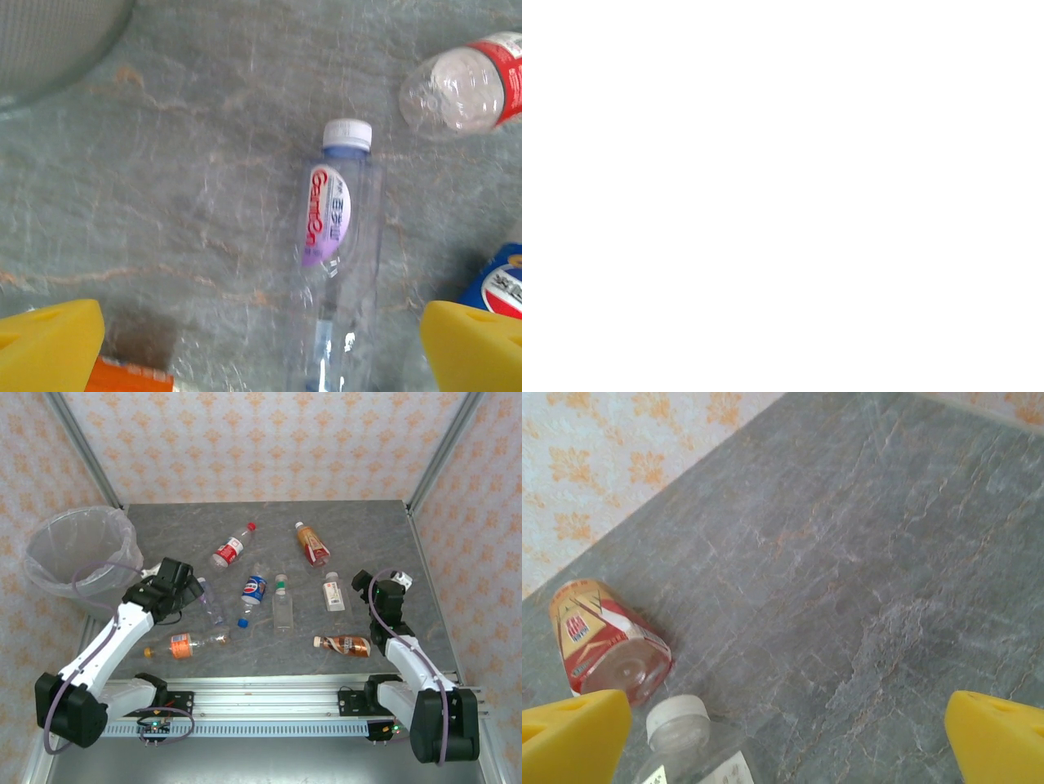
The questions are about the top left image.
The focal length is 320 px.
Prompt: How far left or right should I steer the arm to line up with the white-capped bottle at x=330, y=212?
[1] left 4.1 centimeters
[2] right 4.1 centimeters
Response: 2

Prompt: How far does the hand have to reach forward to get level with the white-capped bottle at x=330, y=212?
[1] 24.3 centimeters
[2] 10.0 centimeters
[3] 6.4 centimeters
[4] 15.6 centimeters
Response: 2

